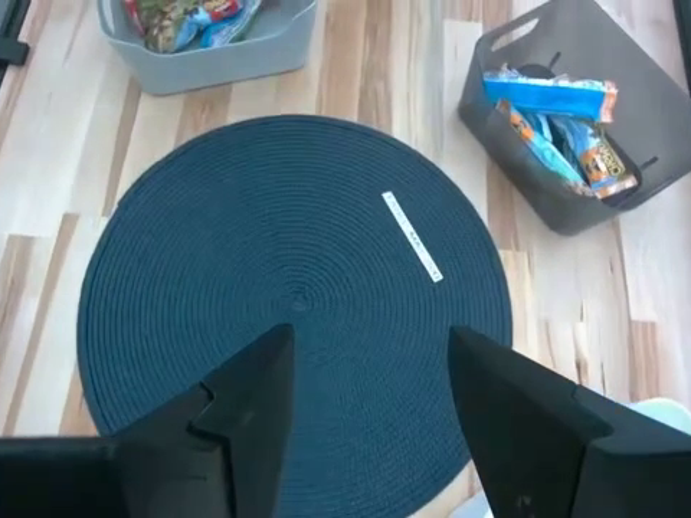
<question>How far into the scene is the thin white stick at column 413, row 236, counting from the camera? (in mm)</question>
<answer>441 mm</answer>
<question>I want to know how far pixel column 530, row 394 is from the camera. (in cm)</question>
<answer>7.2 cm</answer>
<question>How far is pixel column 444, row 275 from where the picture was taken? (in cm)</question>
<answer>43.2 cm</answer>
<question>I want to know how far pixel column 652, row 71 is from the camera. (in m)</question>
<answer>0.426 m</answer>
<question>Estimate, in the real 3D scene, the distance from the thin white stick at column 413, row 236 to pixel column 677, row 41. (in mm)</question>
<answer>400 mm</answer>
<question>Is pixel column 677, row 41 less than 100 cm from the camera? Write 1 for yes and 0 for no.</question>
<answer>1</answer>
